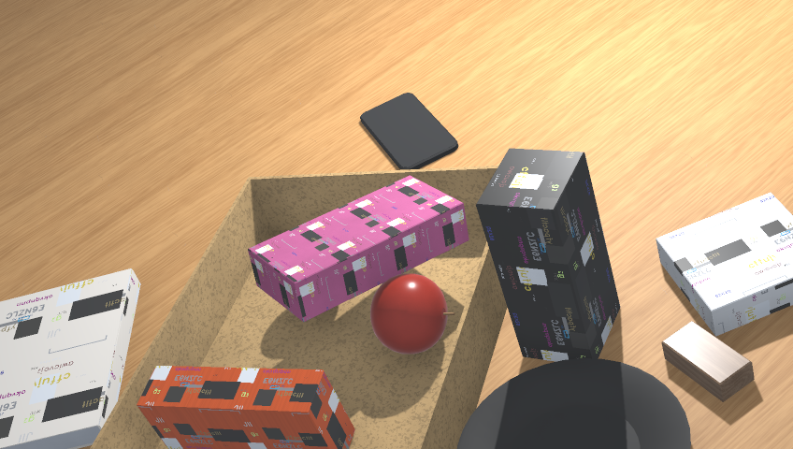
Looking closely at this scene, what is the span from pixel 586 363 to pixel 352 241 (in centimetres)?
23.5

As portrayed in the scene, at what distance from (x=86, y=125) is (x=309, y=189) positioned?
1.668 feet

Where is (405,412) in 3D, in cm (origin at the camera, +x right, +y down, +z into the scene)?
(0.8, 16.5, 105.6)

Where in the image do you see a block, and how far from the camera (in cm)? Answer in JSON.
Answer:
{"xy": [708, 361], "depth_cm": 97.7}

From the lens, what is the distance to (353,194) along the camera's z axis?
4.103 feet

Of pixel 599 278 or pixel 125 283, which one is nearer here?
pixel 599 278

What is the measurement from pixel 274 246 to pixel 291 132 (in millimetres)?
400

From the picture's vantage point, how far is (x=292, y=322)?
3.914ft

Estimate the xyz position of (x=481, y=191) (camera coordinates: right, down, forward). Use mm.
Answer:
(84, -33, 1197)

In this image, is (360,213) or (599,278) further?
(360,213)

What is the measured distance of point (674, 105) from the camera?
1296 mm

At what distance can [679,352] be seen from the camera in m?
0.993

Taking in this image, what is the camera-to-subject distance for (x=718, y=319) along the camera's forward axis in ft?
3.328

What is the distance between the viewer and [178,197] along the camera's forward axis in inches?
56.43

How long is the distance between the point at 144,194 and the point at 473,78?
42.4cm

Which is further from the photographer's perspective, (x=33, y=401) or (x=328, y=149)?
(x=328, y=149)

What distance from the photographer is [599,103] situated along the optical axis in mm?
1338

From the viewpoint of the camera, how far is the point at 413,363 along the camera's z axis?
110.0 cm

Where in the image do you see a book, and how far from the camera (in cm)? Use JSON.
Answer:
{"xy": [64, 361], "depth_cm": 121.3}
